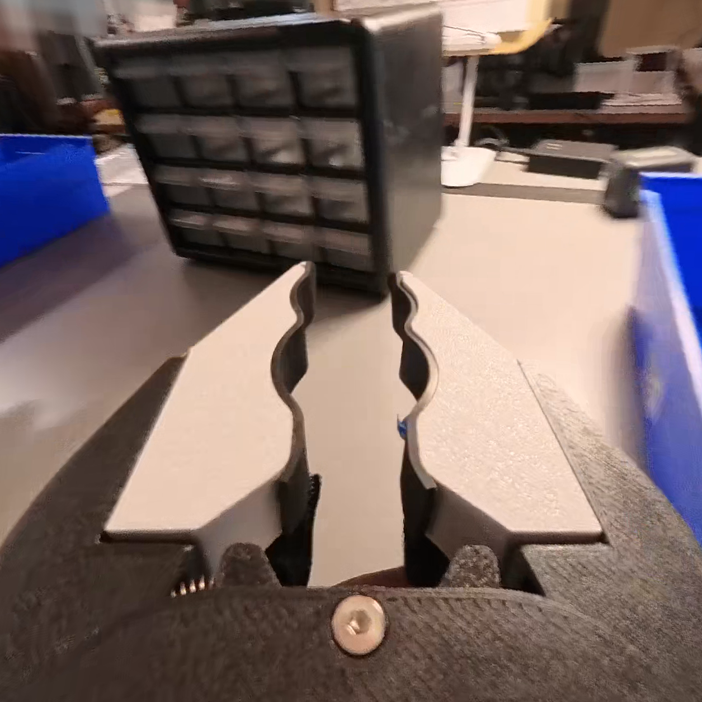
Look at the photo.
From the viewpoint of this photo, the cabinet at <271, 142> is 36.5 centimetres away.
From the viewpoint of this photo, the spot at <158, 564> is 6.3 centimetres away.
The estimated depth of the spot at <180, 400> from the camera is 8.6 centimetres.
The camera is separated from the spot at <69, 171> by 57.1 centimetres.
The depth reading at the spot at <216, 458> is 7.6 centimetres.
